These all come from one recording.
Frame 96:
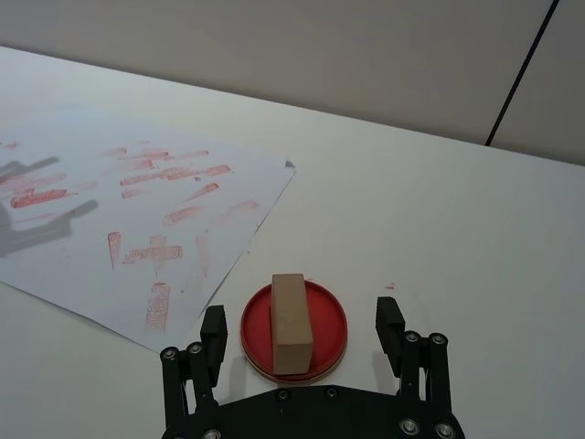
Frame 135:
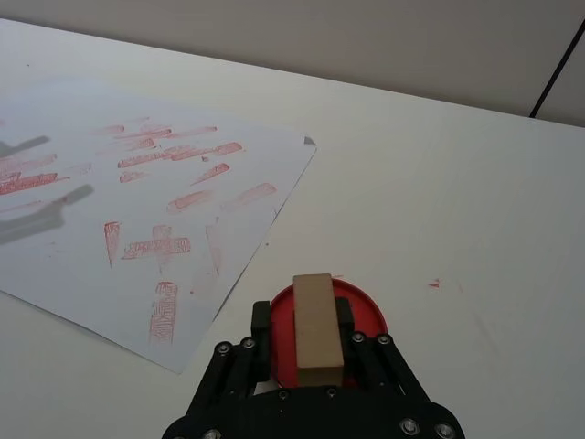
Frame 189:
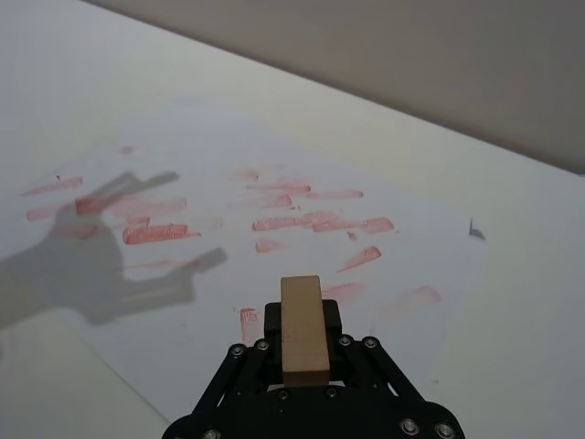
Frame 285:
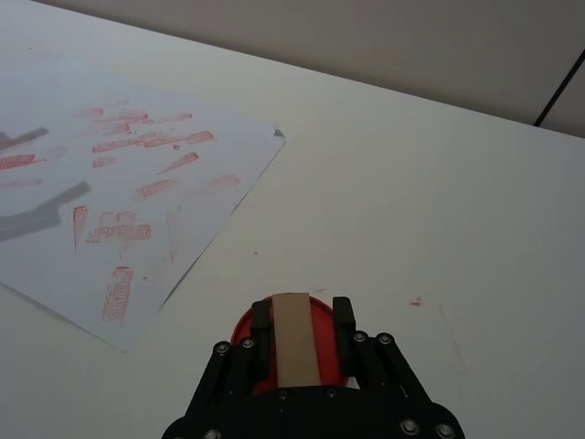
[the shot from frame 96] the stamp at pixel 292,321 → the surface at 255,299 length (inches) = 2.1
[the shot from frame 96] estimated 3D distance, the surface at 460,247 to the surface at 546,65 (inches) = 7.1
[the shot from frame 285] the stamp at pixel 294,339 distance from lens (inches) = 6.0
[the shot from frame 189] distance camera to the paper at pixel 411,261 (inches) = 9.0
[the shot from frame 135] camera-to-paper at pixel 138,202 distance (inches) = 10.1
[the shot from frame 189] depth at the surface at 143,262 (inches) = 8.9
